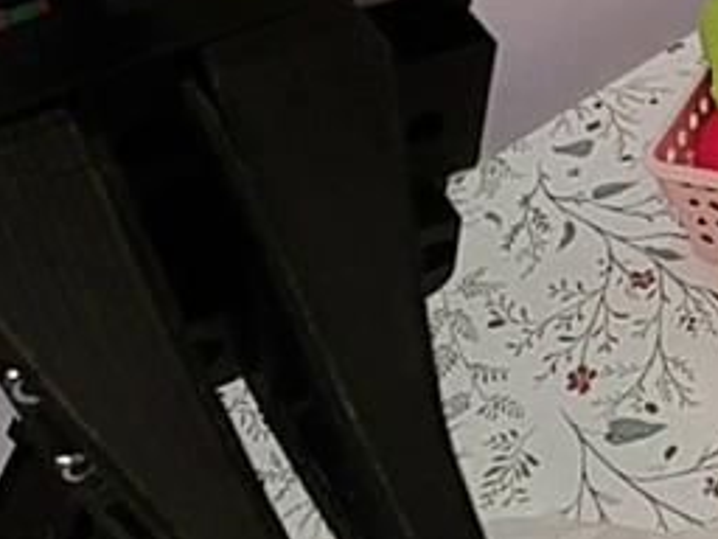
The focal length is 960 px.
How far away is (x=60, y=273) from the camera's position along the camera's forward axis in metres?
0.087

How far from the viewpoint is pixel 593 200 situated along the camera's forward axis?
619mm

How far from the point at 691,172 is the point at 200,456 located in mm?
427

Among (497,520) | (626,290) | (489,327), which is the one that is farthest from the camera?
(489,327)

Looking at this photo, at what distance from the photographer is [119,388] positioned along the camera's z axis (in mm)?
85

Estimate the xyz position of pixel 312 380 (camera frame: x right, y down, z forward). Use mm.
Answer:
(-5, 11, 93)

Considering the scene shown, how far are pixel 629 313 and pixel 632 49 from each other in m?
0.315

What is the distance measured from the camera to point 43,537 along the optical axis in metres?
0.481

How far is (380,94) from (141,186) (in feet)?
0.095

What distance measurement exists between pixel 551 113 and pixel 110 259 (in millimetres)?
714

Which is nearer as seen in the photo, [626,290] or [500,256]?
[626,290]

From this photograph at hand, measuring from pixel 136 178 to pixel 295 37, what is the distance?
0.024m

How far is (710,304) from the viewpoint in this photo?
1.665 ft

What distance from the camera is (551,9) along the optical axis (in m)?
0.721

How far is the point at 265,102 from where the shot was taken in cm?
9.7

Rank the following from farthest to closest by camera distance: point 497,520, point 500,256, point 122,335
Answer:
point 500,256, point 497,520, point 122,335

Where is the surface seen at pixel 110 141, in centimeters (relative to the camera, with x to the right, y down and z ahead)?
(-2.7, -1.4, 10.1)

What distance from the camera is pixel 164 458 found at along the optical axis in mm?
84

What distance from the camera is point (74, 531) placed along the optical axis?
0.506 m

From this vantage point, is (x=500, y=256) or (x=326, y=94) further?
(x=500, y=256)

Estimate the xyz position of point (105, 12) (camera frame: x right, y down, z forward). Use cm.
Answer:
(-2.9, -2.8, 10.2)

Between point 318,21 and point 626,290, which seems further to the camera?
point 626,290

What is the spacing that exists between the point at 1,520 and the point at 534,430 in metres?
0.290
